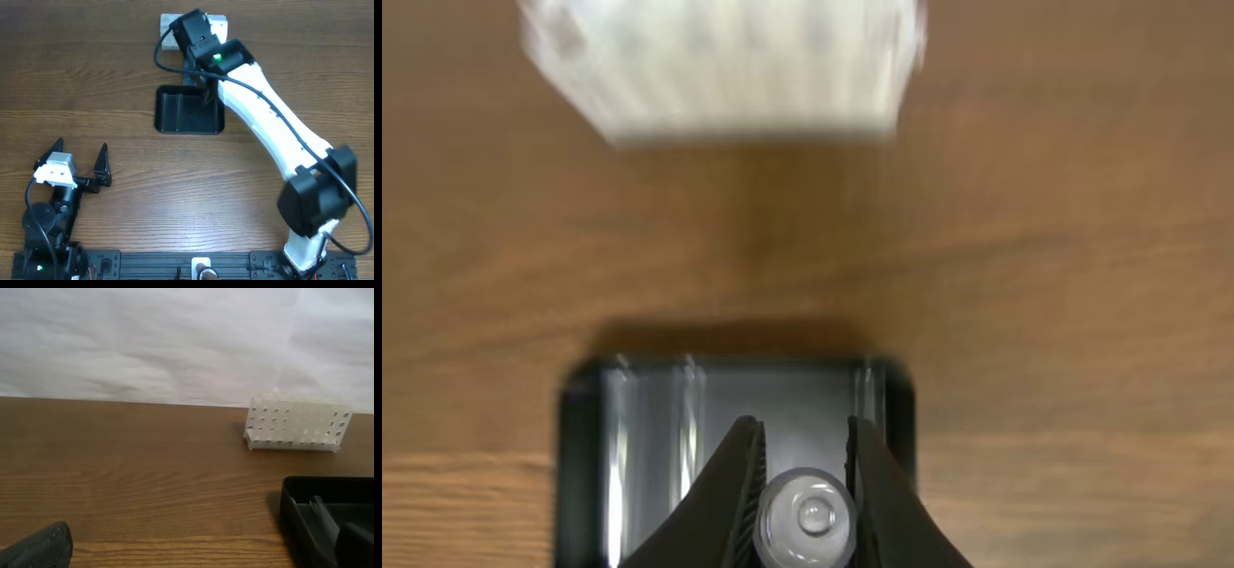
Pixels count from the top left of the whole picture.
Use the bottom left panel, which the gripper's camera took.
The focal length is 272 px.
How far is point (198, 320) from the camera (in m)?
0.553
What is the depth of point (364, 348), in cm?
62.7
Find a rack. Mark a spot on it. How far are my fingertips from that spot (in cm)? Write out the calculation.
Where the fingertips would meet: at (202, 539), depth ≈ 9.7 cm
Rack: at (298, 424), depth ≈ 48.7 cm
Ahead = object depth − fingertip depth = 48.7 − 9.7 = 39.0 cm
Right of the fingertips ≈ 17.2 cm
Down from the fingertips ≈ -6.2 cm
Total distance = √(ahead² + right² + down²) = √(39.0² + 17.2² + (-6.2)²) = 43.1 cm
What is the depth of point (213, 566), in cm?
28.5
